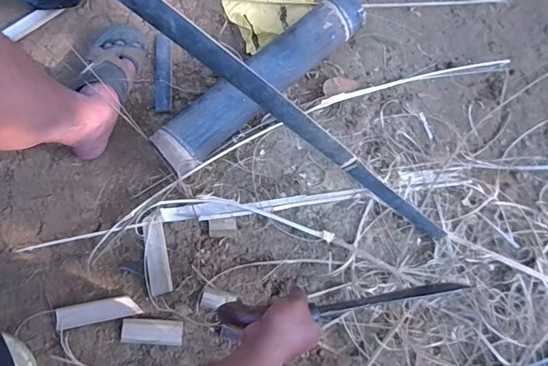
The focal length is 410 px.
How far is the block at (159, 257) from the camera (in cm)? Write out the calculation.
Endpoints: (149, 218), (161, 296)
Physical size ≈ 13.8 cm
Apparent size = √((161 − 149)² + (296 − 218)²) = 79 px
Depth = focal length × physical size ÷ apparent size = 410 × 13.8 ÷ 79 = 71.6 cm
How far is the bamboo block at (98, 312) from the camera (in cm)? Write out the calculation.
Endpoints: (55, 321), (136, 303)
Physical size ≈ 14.0 cm
Apparent size = √((136 − 55)² + (321 − 303)²) = 83 px
Depth = focal length × physical size ÷ apparent size = 410 × 14.0 ÷ 83 = 69.2 cm
